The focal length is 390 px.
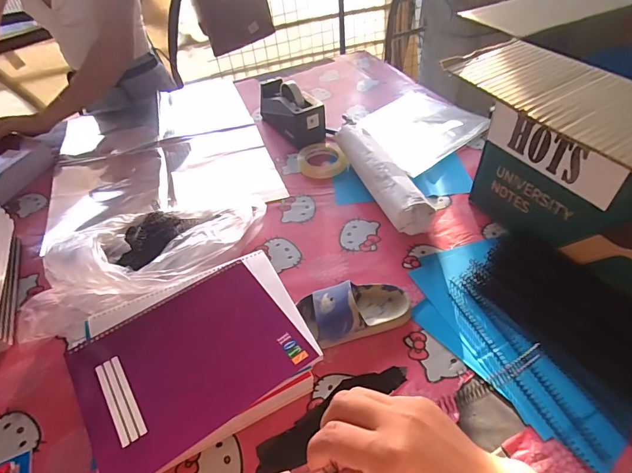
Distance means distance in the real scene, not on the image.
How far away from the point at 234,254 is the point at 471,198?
0.444 m

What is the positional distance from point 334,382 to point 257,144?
0.624m

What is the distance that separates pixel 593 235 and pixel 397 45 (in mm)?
1885

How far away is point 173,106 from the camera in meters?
1.080

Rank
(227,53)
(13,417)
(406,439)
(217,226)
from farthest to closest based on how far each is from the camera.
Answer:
(227,53)
(217,226)
(13,417)
(406,439)

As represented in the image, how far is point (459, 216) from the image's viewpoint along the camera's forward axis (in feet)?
2.366

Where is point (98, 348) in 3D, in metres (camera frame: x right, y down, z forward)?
(-0.270, 0.139, 0.485)

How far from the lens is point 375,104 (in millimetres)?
1127

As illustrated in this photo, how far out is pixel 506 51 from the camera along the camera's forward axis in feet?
1.706

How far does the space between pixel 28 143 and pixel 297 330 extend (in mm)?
823

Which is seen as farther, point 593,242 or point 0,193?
point 0,193

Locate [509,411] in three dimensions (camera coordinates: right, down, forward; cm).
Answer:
(23.4, 21.3, 47.5)

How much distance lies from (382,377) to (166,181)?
600 millimetres

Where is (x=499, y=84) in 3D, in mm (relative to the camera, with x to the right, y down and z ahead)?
(220, -183, 470)

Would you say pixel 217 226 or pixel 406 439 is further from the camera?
pixel 217 226

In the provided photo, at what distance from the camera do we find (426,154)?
0.975 metres

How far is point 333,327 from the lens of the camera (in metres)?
0.529

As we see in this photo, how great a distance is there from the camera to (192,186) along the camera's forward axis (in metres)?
0.819

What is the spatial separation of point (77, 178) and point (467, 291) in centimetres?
81.6

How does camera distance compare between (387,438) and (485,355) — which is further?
(485,355)

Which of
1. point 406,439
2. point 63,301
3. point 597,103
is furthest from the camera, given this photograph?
point 63,301

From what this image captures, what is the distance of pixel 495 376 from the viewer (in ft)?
1.661

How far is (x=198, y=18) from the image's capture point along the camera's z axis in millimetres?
1581
